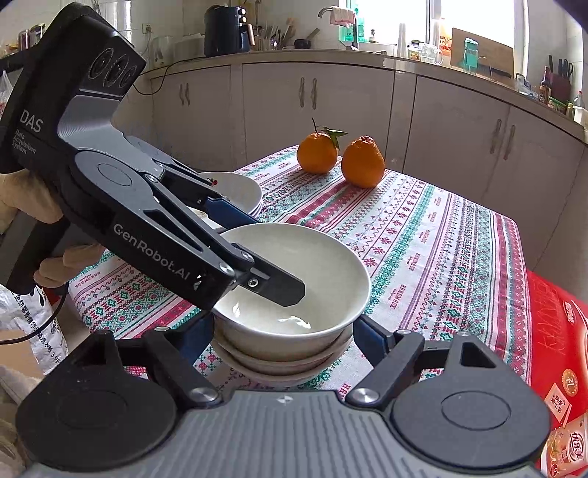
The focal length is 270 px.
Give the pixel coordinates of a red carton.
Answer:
[554, 353]

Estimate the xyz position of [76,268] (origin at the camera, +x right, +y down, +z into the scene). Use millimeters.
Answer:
(-129, 10, 133)

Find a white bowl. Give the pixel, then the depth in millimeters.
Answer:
(327, 273), 182 millimeters

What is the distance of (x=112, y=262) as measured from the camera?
31.6cm

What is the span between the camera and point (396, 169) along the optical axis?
1.052 meters

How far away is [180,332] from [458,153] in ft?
3.680

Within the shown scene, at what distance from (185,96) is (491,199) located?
172.2 centimetres

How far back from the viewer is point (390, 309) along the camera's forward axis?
0.872ft

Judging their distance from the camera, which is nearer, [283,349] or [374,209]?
[283,349]

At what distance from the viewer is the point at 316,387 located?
0.665 feet

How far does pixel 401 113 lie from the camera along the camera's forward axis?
0.906 metres

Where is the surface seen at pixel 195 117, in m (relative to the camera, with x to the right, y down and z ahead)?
(-0.551, -0.831, 1.479)

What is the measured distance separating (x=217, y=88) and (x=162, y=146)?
75.7cm

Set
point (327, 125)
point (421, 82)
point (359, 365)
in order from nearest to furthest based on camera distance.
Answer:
point (359, 365)
point (421, 82)
point (327, 125)

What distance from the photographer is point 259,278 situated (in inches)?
5.22

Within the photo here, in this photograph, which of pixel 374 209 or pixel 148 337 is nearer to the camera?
pixel 148 337

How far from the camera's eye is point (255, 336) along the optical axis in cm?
12.2

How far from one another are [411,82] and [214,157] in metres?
1.211

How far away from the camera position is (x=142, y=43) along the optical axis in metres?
1.262
